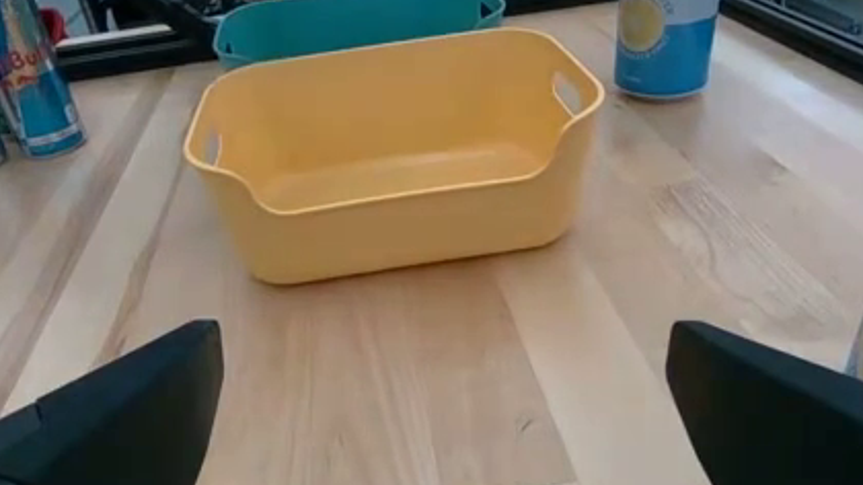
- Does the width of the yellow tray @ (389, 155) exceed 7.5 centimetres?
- Yes
